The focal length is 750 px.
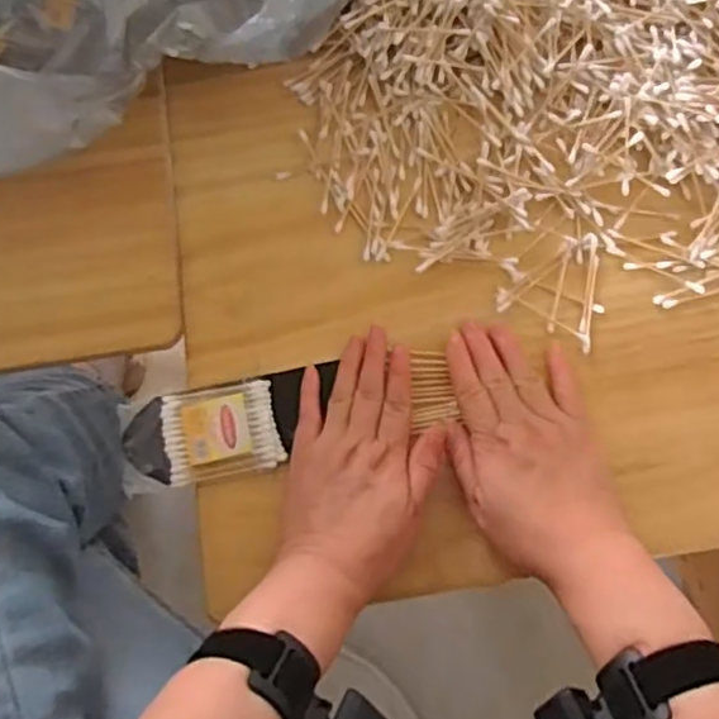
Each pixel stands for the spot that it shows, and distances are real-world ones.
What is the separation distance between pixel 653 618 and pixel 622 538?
0.157 feet

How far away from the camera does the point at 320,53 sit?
1.800ft

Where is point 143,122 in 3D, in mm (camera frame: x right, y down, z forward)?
(-157, -174, 523)

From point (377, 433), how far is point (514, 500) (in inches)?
3.68

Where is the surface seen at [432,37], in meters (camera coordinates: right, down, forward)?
(0.055, -0.243, 0.533)

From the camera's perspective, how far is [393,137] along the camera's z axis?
546mm

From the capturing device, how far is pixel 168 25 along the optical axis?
450 millimetres

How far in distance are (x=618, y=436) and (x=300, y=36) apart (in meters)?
0.338

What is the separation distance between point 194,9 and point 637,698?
0.462 m

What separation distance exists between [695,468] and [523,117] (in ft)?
0.888

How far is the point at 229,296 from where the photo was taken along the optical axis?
21.07 inches

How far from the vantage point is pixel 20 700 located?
0.412 m

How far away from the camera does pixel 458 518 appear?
53.5cm

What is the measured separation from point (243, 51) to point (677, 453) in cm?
38.9

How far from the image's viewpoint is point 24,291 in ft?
1.693

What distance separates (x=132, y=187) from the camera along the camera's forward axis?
0.525 meters

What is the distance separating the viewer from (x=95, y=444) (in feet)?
1.828

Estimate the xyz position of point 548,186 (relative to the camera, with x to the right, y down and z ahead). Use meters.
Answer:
(0.139, -0.130, 0.541)
